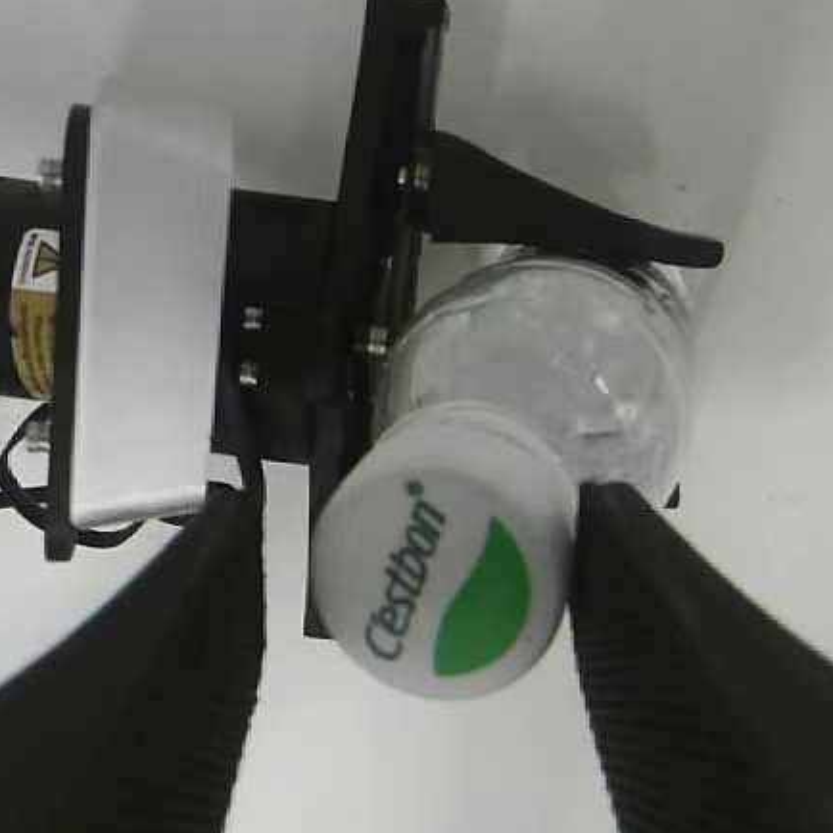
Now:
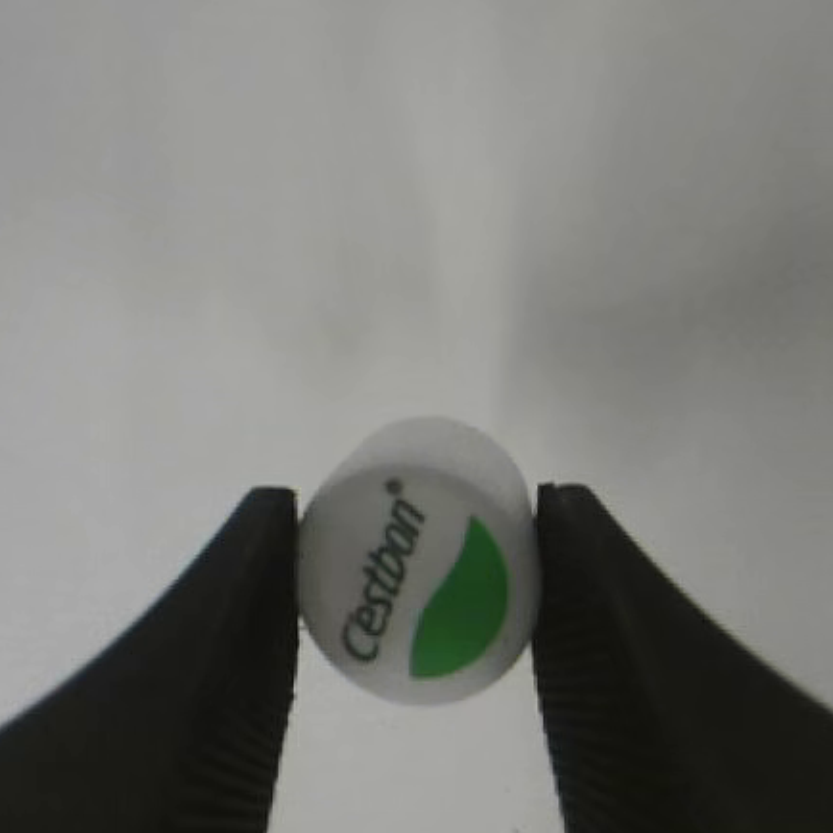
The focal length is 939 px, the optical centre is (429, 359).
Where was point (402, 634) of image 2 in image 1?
moved
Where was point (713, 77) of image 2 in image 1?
out of view
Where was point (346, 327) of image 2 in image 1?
out of view
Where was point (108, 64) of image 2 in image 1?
out of view
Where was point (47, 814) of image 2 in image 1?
on the gripper
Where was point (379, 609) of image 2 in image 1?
moved
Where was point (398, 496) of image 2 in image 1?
moved
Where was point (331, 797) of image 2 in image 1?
out of view
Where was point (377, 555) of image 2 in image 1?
moved
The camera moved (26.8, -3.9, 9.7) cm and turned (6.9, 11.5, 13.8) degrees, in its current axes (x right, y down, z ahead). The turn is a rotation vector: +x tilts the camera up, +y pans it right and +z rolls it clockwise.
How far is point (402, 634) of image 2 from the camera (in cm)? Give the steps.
Match in image 1: it moved, so can't triangulate
Depth by eye ≈ 11.0 cm
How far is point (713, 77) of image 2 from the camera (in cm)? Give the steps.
Match in image 1: out of view, so can't triangulate
Depth by eye ≈ 14.4 cm
